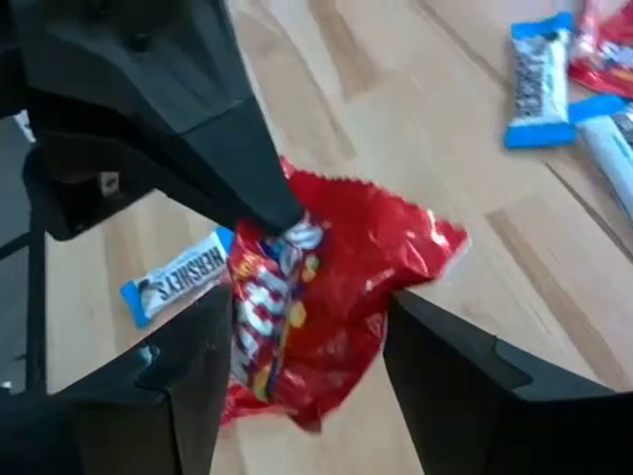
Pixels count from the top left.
Question: Give me the range from the camera to the surface at <612, 62>. I need it in mm.
Answer: Roughly 261 mm

Question: Depth estimate for the surface at <218, 74>, please. I need it in mm.
Answer: Roughly 107 mm

Question: What's the as-the-crow-flies distance from the surface at <612, 62> to the surface at <81, 325> in mm?
Answer: Roughly 387 mm

Question: What is the distance between the surface at <599, 346> and the surface at <218, 74>, measured point to point in mm?
Answer: Roughly 207 mm

Question: Can you tell how far the surface at <487, 428> is from the camera in mm?
Answer: Roughly 66 mm

